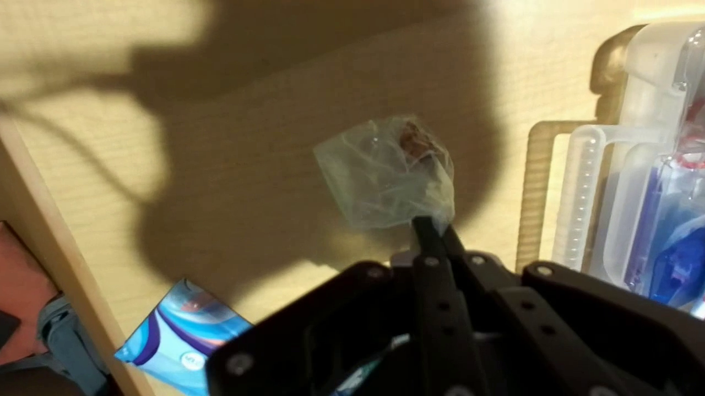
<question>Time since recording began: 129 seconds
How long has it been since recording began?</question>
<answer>129 seconds</answer>
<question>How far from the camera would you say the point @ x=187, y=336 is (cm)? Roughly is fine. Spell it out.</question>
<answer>Thirty-six centimetres.</answer>
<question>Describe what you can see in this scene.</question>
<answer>A black gripper is holding or touching a crumpled, see-through bag with something brown inside, above a light wooden surface. A shiny blue packet lies at the lower left, and a clear plastic container with blue items in it is on the right. A large shadow falls across the middle of the surface.</answer>
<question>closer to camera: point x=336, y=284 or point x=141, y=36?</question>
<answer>Point x=336, y=284.</answer>
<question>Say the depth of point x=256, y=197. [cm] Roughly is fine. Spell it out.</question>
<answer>Thirty-one centimetres.</answer>
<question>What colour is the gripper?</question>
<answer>The gripper is black.</answer>
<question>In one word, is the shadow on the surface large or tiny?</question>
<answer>Large</answer>
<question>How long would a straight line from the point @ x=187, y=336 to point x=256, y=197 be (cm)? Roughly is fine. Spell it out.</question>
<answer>Fifteen centimetres.</answer>
